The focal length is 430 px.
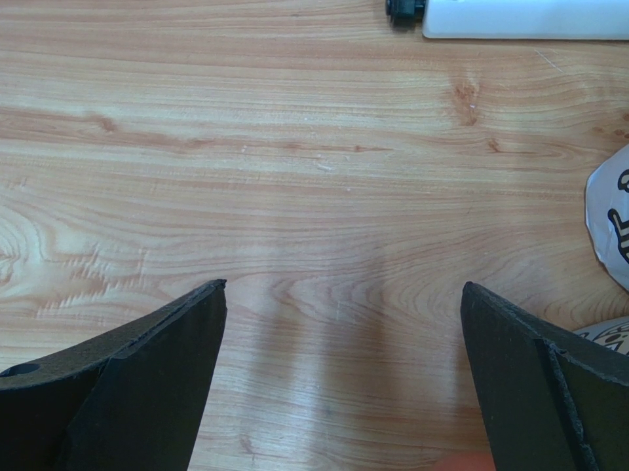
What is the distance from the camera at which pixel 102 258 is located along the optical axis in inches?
9.65

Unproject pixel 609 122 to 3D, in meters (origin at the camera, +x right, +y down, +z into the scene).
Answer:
(0.167, -0.064, 0.229)

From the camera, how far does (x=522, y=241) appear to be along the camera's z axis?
222mm

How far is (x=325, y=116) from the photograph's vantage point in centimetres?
24.7

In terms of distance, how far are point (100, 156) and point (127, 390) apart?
211 millimetres

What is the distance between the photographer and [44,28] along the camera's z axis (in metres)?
0.28

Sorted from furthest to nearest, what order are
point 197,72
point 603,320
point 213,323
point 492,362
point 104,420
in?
point 197,72, point 603,320, point 213,323, point 492,362, point 104,420

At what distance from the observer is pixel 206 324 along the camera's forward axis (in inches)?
5.00

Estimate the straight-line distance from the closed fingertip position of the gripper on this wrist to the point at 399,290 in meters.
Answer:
0.08

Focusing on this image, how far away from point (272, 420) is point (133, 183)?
0.502ft

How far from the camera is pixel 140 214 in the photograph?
0.25 metres

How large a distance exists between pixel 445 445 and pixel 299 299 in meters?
0.10

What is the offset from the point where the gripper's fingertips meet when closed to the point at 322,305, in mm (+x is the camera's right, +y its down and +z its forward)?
(-6, 17, 79)

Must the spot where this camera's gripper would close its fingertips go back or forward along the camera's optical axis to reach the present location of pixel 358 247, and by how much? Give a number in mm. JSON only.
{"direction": "forward", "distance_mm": 82}

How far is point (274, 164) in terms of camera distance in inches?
9.64

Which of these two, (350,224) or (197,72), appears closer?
(350,224)

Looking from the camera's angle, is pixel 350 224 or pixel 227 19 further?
pixel 227 19

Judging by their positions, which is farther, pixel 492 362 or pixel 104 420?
pixel 492 362

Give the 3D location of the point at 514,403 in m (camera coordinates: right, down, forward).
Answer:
(0.049, 0.042, 0.101)

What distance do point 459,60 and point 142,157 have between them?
0.19 meters

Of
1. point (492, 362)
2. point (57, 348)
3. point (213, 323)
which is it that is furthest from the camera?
point (57, 348)

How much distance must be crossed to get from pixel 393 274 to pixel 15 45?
27.2 centimetres

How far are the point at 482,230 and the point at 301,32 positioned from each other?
0.16 metres

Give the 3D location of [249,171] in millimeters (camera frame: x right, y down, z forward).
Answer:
(-36, -36, 245)

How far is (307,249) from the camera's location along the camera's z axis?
0.23 meters

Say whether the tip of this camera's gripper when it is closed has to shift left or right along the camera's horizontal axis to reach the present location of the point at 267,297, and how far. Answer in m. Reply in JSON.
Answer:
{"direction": "left", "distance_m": 0.035}

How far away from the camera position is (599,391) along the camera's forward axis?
6.8 cm
